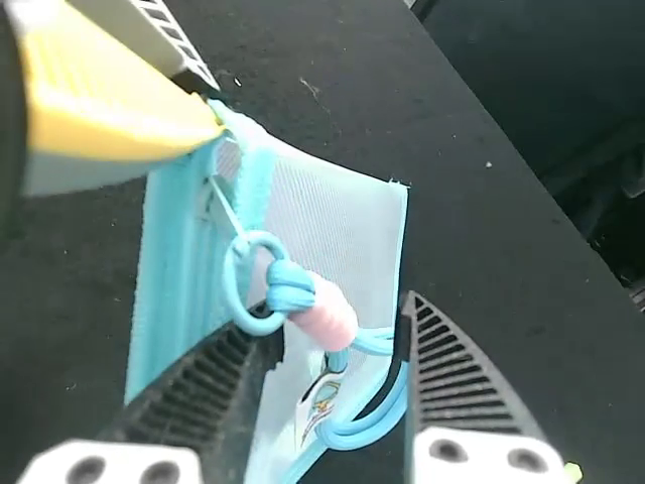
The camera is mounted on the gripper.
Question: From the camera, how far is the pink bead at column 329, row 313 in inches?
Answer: 5.4

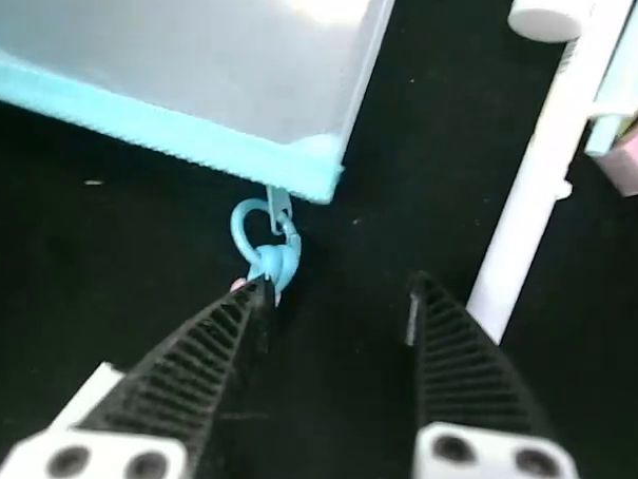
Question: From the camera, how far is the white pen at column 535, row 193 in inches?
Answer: 5.5

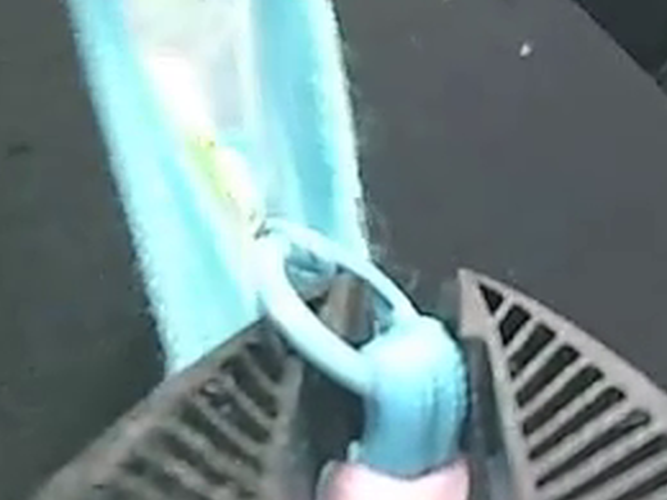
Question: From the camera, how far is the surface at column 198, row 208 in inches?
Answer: 5.6

